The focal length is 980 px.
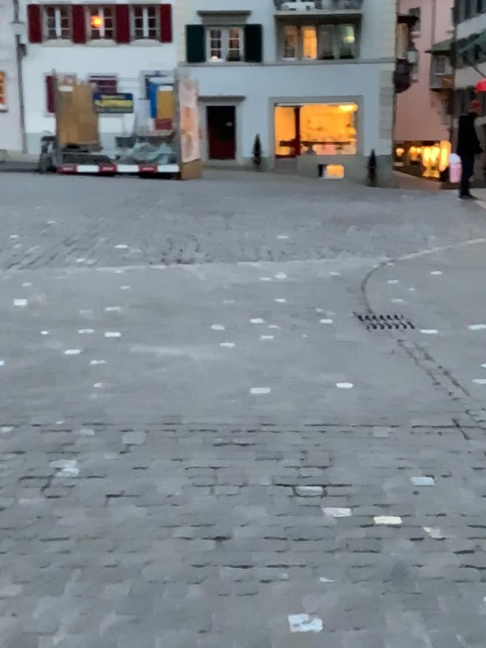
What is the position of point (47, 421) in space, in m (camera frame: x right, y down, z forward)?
(-0.89, 0.45, 4.48)

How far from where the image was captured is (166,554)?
3.12 meters

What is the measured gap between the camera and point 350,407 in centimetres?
478

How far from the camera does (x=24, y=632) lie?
103 inches

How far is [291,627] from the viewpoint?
8.75ft

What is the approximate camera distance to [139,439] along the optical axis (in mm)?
4259

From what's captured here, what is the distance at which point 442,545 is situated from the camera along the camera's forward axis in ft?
10.6

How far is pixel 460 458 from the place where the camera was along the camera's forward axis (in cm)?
409

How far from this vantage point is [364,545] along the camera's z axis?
10.6ft

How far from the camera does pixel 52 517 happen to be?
3.39m
